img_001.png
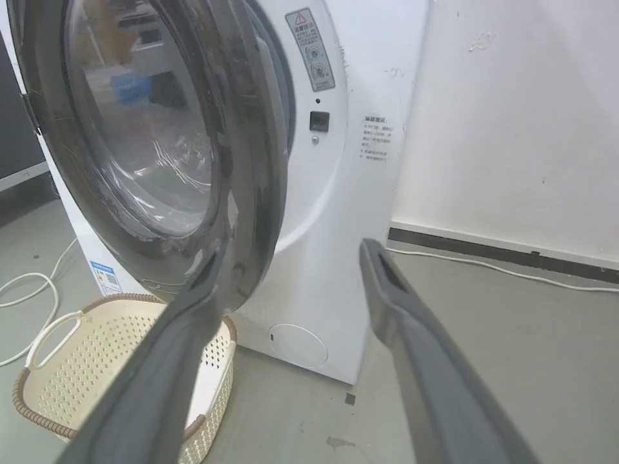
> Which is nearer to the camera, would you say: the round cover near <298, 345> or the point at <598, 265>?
round cover near <298, 345>
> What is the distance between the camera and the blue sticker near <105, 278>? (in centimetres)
67.1
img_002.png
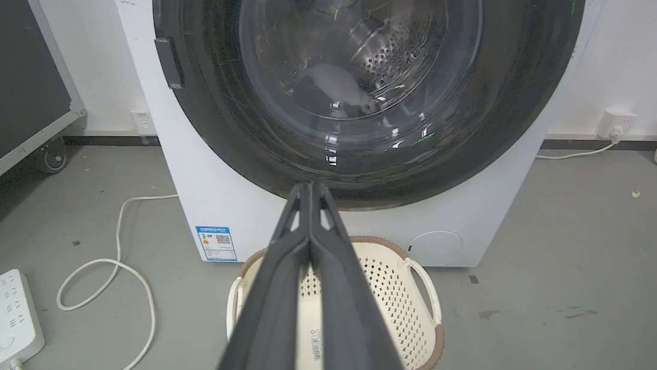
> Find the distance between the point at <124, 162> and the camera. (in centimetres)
102.0
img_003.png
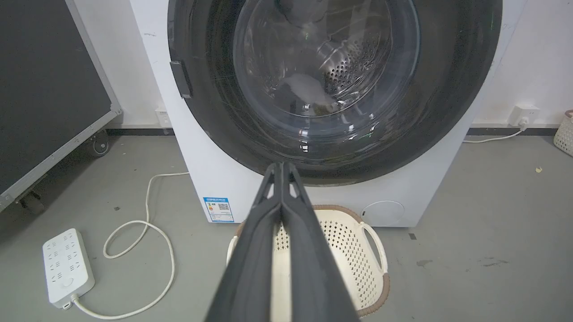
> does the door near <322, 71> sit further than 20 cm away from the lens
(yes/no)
Yes
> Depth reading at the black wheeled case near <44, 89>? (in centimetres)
71.6
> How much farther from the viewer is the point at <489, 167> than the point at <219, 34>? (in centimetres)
50.7
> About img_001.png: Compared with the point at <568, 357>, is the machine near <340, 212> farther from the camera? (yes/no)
No
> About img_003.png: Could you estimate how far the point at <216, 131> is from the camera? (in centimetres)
42.4
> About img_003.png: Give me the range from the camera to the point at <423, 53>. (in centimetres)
33.0
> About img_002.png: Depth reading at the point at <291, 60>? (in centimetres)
41.8
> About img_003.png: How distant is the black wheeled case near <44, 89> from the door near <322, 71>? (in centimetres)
96.4
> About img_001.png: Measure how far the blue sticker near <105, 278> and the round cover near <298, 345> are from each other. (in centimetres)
46.1
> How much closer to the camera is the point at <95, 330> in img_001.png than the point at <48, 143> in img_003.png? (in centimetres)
18.4
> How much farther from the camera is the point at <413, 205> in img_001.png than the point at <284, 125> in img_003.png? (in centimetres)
46.4
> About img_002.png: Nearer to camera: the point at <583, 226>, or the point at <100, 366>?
point at <100, 366>
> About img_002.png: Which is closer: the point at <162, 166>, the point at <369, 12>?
point at <369, 12>
